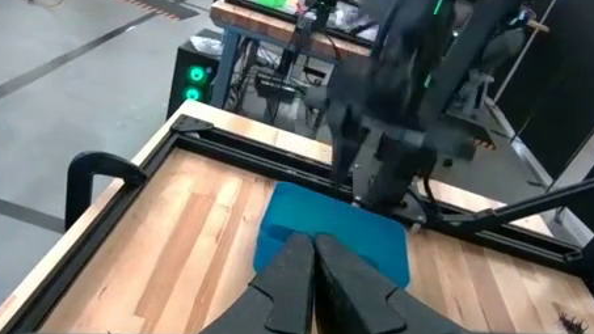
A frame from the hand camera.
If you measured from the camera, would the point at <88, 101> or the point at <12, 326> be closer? point at <12, 326>
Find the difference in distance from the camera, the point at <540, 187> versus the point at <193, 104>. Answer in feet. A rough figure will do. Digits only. 8
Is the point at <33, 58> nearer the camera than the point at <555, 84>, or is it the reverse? point at <33, 58>
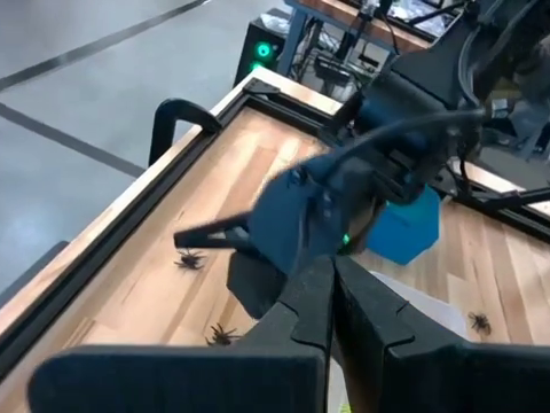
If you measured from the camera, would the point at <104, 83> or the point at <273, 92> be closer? point at <273, 92>
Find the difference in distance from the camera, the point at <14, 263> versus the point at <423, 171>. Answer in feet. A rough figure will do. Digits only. 3
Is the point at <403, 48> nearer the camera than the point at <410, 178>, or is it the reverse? point at <410, 178>
